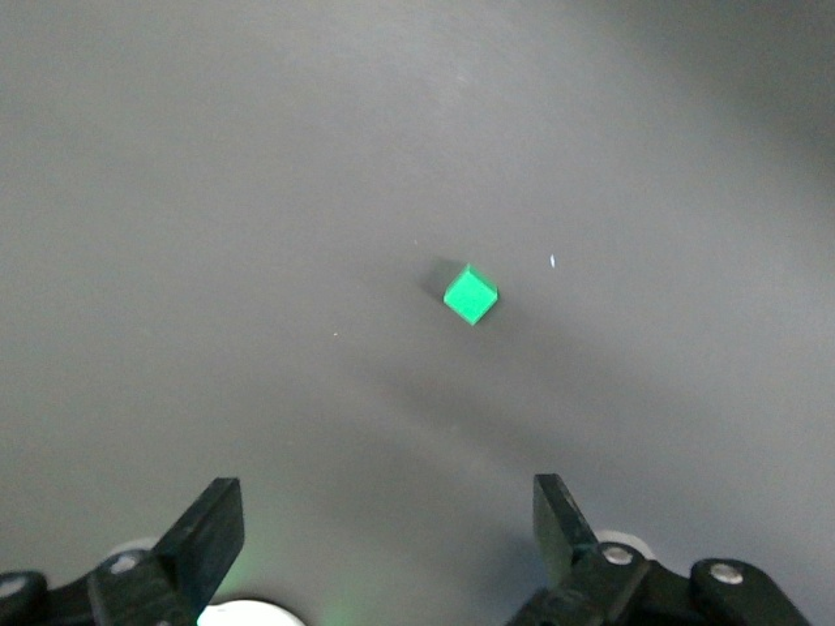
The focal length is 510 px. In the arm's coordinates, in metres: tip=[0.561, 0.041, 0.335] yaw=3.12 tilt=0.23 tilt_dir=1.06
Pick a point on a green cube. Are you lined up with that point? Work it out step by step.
Green cube: at (471, 296)
Going straight down, the gripper lands at: (448, 283)
Gap right in the image ≈ 0.023 m
Gap up in the image ≈ -0.010 m
Image right, in the arm's axes = (cos(yaw), sin(yaw)) = (cos(3.12), sin(3.12)) = (-1.000, 0.022)
Image up, in the arm's axes = (-sin(yaw), cos(yaw)) = (-0.022, -1.000)
Move = gap right × image right + gap up × image up = 0.023 × (-1.000, 0.022) + (-0.010) × (-0.022, -1.000) = (-0.023, 0.011) m
Goal = tip + move = (0.561, 0.041) + (-0.023, 0.011) = (0.538, 0.052) m
Distance to move = √((-0.023)² + 0.011²) = 0.025 m
Lined up (within 0.02 m)? 0.025 ≥ 0.02, so no
